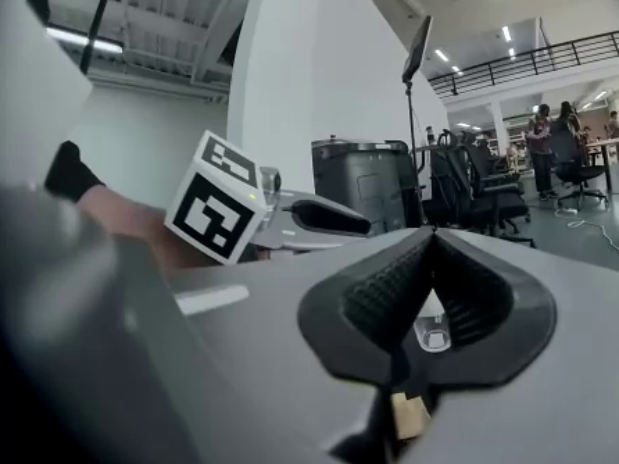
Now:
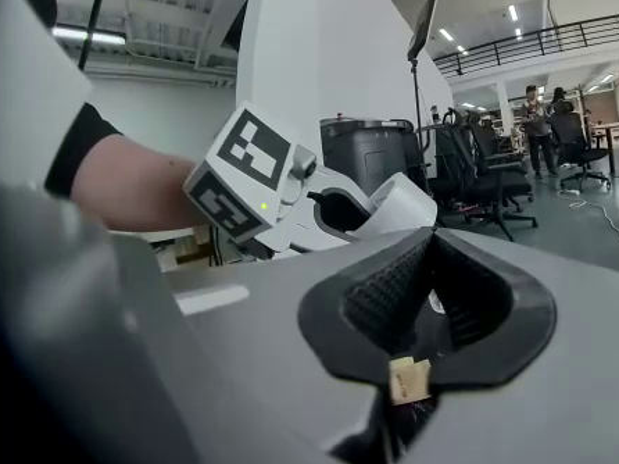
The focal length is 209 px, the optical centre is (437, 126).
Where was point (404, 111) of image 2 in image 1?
[398, 133]
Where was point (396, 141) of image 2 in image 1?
[390, 163]
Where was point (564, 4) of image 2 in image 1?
[556, 24]
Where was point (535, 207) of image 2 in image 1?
[532, 228]
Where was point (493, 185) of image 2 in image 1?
[489, 207]
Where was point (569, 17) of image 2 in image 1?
[561, 36]
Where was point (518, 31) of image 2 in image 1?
[511, 51]
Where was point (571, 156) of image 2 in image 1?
[567, 174]
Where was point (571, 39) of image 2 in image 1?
[563, 58]
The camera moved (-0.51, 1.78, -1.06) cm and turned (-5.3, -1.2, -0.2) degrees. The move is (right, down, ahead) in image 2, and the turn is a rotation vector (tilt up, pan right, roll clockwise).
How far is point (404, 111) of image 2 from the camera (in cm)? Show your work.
Match in image 1: (398, 133)
Lens distortion: small
Without the rotation = (398, 133) rotated by (5.3, 1.2, 0.2) degrees = (402, 114)
Shift in y = 114 - 111 = 3 px, too small to triangulate
Estimated depth ~ 252.0 cm
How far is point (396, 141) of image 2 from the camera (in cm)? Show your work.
Match in image 1: (390, 163)
Lens distortion: small
Without the rotation = (390, 163) rotated by (5.3, 1.2, 0.2) degrees = (395, 143)
Shift in y = 143 - 141 = 2 px, too small to triangulate
Estimated depth ~ 126.8 cm
